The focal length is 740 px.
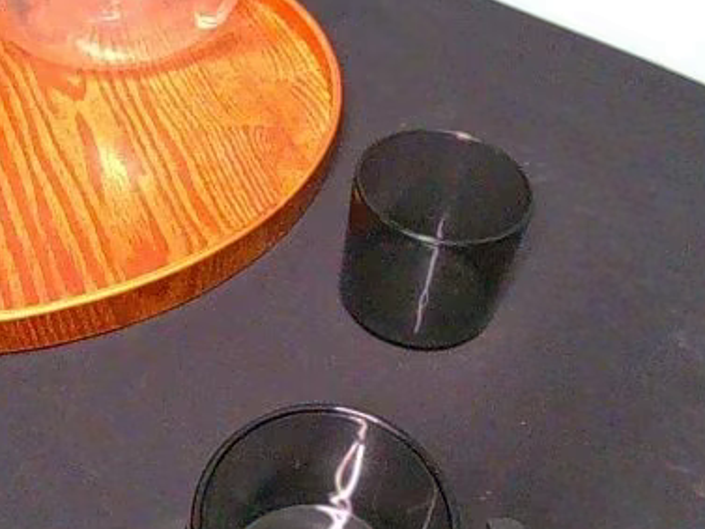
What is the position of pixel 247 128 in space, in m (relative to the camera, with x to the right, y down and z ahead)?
(-0.053, -0.068, 0.373)

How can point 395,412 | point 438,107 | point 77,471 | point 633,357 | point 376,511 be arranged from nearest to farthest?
1. point 376,511
2. point 77,471
3. point 395,412
4. point 633,357
5. point 438,107

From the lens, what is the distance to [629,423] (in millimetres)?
272

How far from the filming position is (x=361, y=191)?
0.864ft

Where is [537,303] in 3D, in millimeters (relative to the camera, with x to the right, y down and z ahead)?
(77, 17, 311)

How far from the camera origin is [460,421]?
26.5 cm

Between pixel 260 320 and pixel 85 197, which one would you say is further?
pixel 85 197

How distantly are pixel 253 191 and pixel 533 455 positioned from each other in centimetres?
16.9

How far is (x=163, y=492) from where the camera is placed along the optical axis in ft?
0.766

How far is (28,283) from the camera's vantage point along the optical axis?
0.287 m

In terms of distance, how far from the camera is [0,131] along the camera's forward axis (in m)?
0.355

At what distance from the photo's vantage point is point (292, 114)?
1.259 ft

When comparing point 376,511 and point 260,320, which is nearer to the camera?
point 376,511

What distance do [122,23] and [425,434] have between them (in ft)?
0.841

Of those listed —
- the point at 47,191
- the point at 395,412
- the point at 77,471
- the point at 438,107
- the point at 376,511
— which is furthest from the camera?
the point at 438,107

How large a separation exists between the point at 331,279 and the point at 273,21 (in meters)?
0.211

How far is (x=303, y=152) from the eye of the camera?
1.189ft

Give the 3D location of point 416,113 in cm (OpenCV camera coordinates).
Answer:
(3.3, -8.0, 40.1)

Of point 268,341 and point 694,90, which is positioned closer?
point 268,341

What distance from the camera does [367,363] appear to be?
280mm

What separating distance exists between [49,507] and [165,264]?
4.39 inches

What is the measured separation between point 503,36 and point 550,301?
21.9 cm

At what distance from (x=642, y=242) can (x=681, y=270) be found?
2.1 cm
